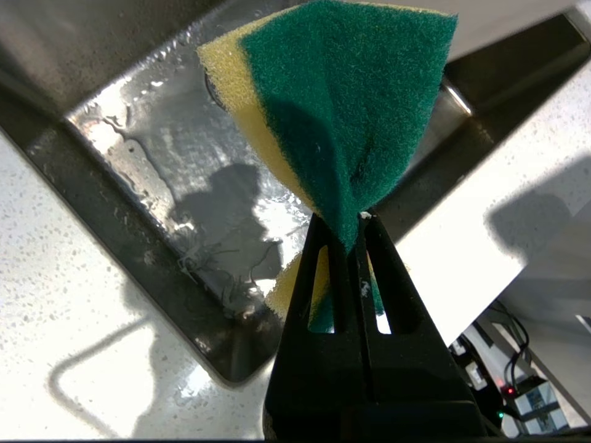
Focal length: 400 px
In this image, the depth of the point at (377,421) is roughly 0.060 m.
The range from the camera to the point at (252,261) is 0.555 m.
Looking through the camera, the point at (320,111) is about 0.083 m away.
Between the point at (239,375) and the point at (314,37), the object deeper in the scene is the point at (239,375).
